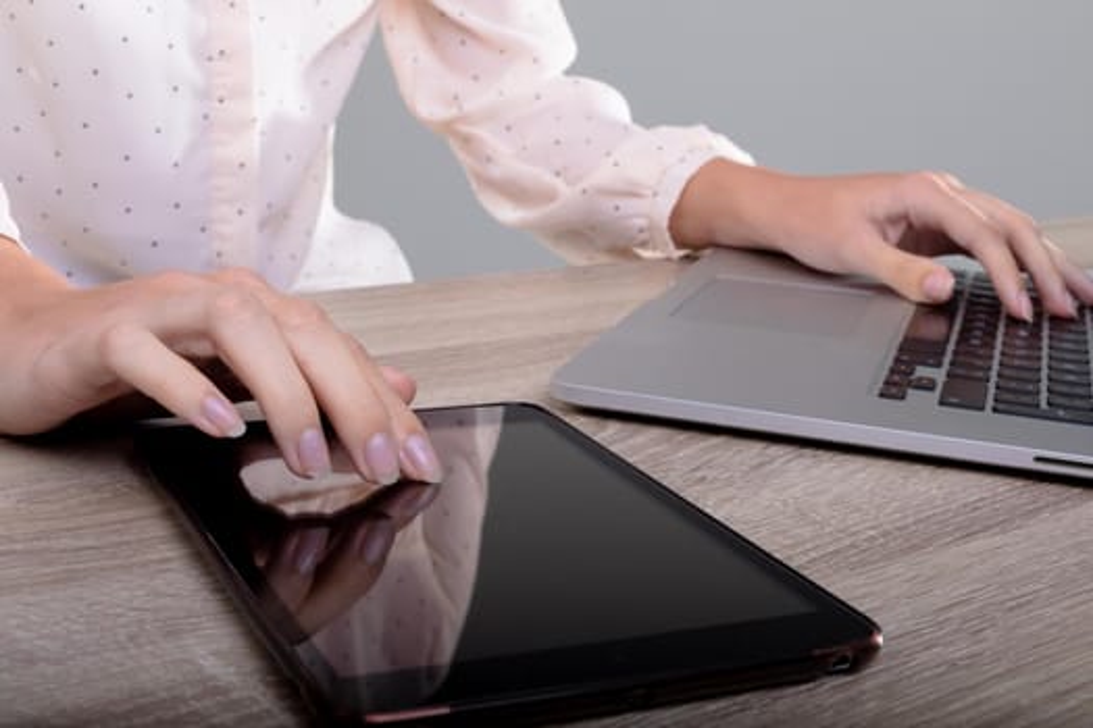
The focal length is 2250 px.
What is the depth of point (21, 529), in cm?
83.0
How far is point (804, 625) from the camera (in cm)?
73.0
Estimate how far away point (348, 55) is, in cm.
140.0
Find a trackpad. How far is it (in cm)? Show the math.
Pixel: (777, 306)
Opposite edges: (683, 302), (867, 308)
Size in the image = √((867 - 683)² + (308 - 302)²) = 184 px
Actual size ≈ 9.0 cm
Distance = focal length × actual size / size in the image = 2250 × 9.0 / 184 = 110.1 cm
